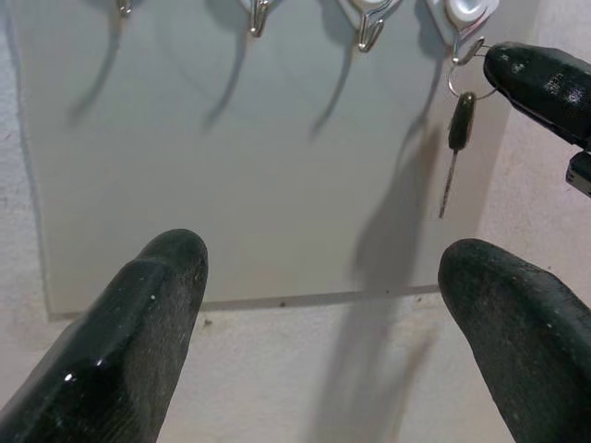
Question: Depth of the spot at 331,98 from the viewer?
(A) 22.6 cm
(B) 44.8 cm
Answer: A

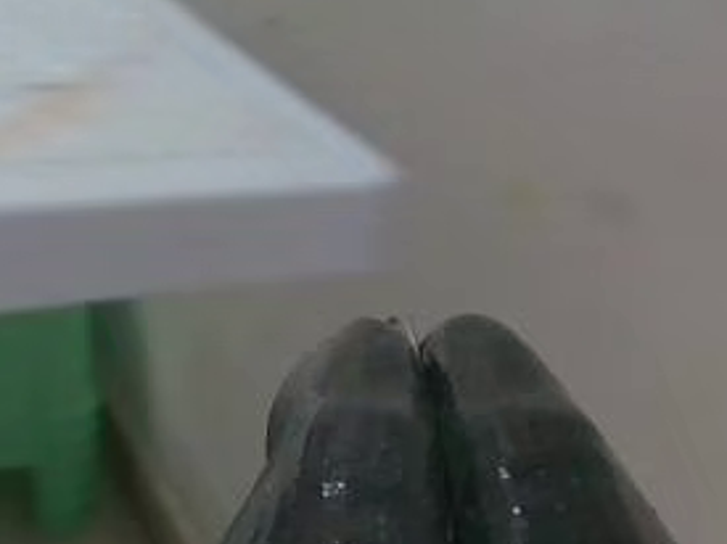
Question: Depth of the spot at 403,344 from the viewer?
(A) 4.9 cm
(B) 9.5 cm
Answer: B

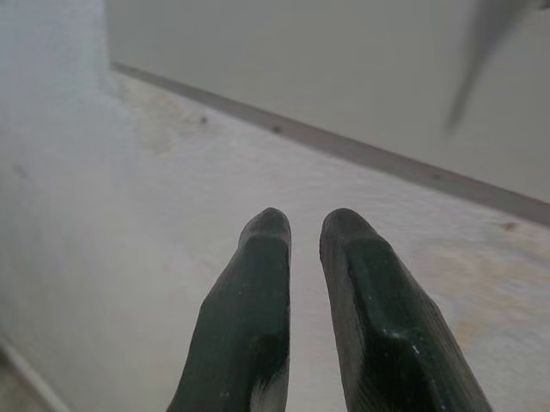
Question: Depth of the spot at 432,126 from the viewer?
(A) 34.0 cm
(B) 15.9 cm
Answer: B

